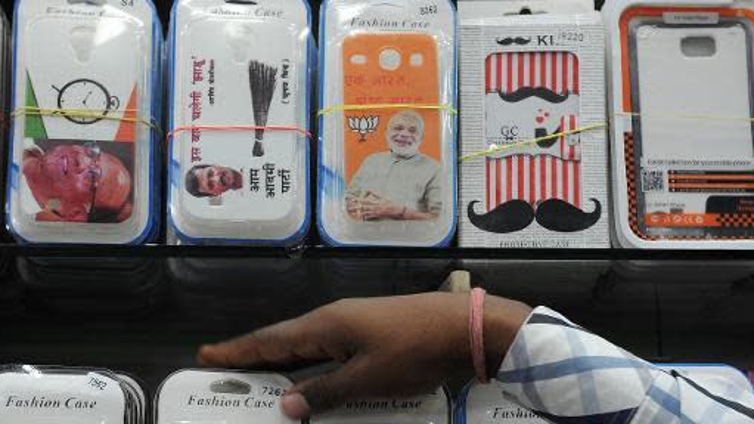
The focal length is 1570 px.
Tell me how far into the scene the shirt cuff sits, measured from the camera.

That's 892 millimeters.

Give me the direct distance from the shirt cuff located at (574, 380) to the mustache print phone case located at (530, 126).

That's roughly 198 millimeters.

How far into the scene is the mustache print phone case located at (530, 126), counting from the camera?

1009 millimeters.

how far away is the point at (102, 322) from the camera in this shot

About 1166 millimeters from the camera.

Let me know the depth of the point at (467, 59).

1021 millimeters from the camera.

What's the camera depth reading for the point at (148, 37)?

Close to 997 millimeters.

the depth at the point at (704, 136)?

1021 millimeters, roughly.

